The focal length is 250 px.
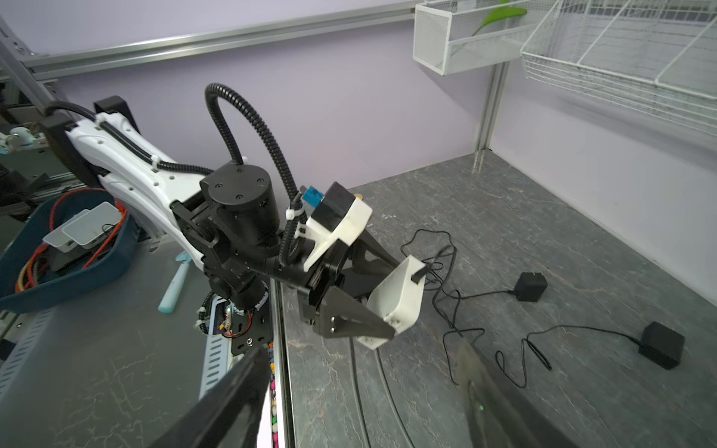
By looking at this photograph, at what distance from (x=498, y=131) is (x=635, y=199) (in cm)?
38.3

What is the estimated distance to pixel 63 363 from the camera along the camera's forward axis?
0.46 m

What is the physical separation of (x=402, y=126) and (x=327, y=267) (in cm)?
59.0

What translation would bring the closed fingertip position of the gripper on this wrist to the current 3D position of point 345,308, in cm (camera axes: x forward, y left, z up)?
(14.9, 1.6, -3.4)

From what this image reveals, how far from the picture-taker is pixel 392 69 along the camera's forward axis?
64.7cm

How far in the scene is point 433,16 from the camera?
513 millimetres

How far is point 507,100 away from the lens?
2.429 feet

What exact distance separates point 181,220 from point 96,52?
1.320 ft

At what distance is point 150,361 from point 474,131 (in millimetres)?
987

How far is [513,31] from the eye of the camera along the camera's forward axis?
0.53 meters

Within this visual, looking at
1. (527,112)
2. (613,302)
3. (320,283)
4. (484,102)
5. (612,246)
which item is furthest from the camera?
(484,102)

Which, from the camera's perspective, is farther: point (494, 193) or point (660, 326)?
point (494, 193)

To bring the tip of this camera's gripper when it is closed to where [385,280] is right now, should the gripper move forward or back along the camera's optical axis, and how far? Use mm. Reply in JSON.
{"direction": "forward", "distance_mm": 215}

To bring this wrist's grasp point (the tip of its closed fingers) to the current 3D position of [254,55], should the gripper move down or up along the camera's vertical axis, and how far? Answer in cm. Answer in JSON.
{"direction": "up", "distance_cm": 37.1}

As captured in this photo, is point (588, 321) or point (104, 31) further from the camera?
point (104, 31)

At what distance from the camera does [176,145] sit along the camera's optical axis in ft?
1.94

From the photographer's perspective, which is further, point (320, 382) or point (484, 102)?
point (484, 102)

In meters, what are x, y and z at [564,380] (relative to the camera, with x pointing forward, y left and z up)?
(0.366, -0.293, -0.227)

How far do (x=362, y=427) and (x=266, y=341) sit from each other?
20.7 cm

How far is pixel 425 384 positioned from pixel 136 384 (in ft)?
1.56

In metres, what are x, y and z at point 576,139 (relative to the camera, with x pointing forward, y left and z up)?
(0.589, -0.500, 0.167)

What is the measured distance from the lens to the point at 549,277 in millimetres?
485

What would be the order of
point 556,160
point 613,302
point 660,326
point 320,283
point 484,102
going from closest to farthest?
point 320,283 < point 660,326 < point 613,302 < point 556,160 < point 484,102

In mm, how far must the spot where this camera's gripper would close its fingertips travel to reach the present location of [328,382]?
364

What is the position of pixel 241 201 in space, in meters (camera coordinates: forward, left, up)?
(0.234, 0.113, 0.012)

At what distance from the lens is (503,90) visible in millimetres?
747

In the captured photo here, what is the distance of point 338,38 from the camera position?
1.867 feet
